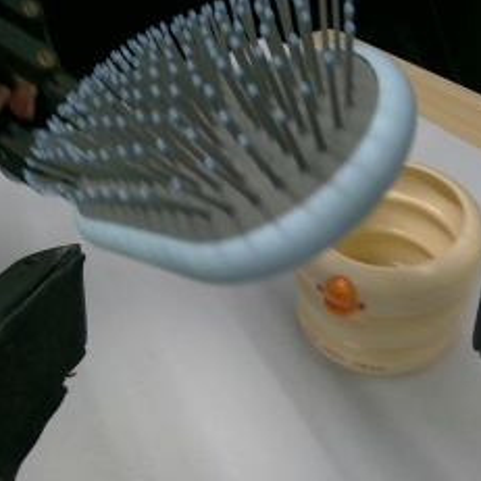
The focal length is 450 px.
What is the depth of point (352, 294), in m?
0.217
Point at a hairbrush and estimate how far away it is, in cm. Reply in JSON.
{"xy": [221, 150], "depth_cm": 9.8}
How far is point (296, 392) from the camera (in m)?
0.281
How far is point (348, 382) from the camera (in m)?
0.280
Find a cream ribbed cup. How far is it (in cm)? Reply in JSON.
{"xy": [386, 290], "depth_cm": 21.3}
